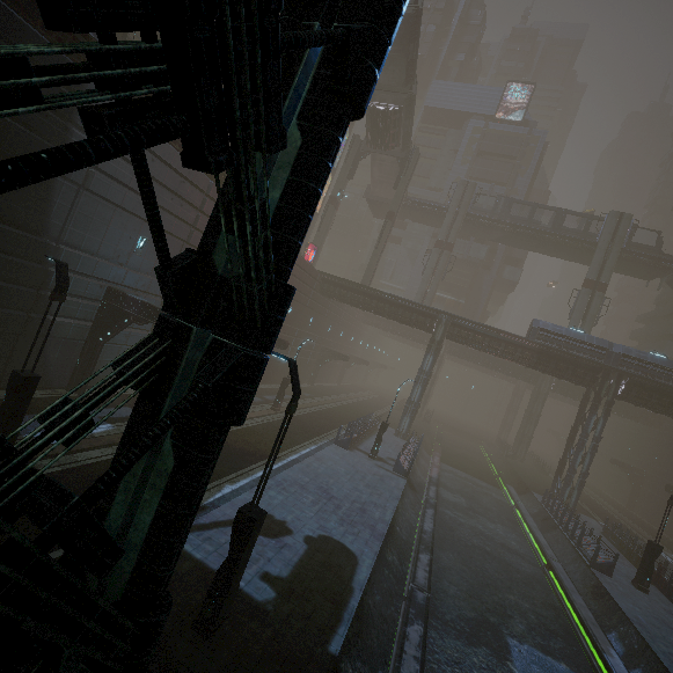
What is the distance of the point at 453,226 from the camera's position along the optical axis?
44.9 meters

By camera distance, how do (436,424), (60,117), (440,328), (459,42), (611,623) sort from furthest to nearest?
(459,42)
(436,424)
(440,328)
(611,623)
(60,117)

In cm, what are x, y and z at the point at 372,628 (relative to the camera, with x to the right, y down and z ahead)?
(99, 810, 1066)

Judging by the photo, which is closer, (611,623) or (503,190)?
(611,623)

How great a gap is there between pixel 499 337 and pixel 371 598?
2566 cm

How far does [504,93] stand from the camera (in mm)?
60038

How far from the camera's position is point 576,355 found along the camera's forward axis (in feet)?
97.6

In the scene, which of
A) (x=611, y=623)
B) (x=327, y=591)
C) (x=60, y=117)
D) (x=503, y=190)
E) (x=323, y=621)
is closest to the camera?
(x=323, y=621)

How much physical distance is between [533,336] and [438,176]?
4304 cm

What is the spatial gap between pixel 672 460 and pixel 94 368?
55.1 metres

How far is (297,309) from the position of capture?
35.4m

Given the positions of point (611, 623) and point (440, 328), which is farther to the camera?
point (440, 328)

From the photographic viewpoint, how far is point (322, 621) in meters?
9.10

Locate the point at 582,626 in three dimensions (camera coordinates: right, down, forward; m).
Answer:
(9.87, 11.61, 15.55)

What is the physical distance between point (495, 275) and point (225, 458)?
52215 mm

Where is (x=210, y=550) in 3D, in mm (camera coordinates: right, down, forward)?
(-3331, 5621, 9930)

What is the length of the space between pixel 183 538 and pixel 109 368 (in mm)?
17941

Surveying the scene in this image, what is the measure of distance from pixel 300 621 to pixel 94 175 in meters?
16.3

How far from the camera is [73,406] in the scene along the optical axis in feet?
9.06

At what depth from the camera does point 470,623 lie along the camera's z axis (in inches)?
522

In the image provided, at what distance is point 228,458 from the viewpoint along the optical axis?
15934 mm

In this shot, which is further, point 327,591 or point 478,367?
point 478,367

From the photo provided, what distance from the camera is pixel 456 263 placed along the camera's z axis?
58160 millimetres
